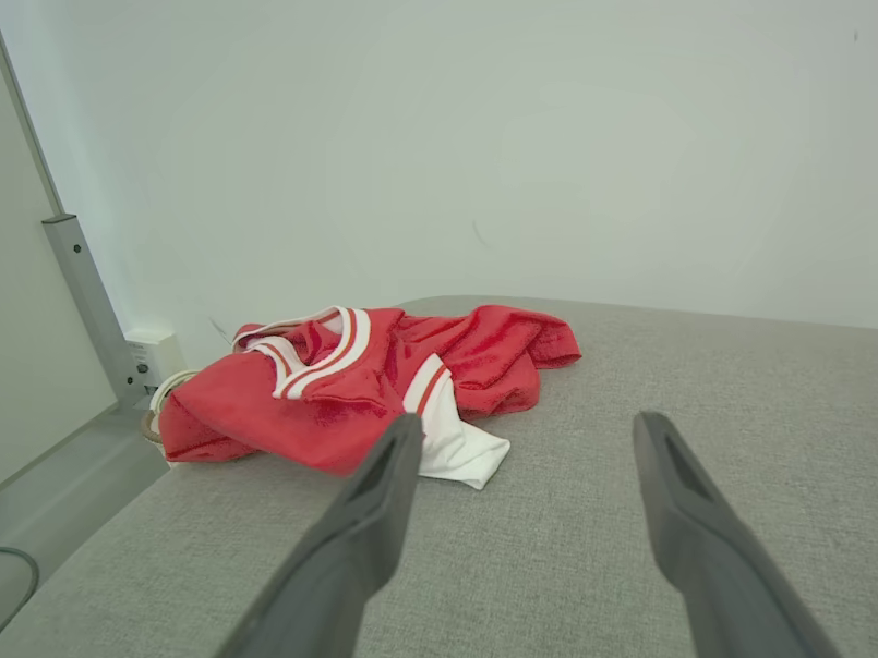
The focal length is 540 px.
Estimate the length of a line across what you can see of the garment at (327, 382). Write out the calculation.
Real size ≈ 19.0 cm
Opposite edges: (201, 371), (535, 401)
Size in pixels = √((535 - 201)² + (401 - 371)²) = 335 px
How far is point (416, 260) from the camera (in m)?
0.705
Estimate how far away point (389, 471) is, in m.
0.089
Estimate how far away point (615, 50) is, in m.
0.551
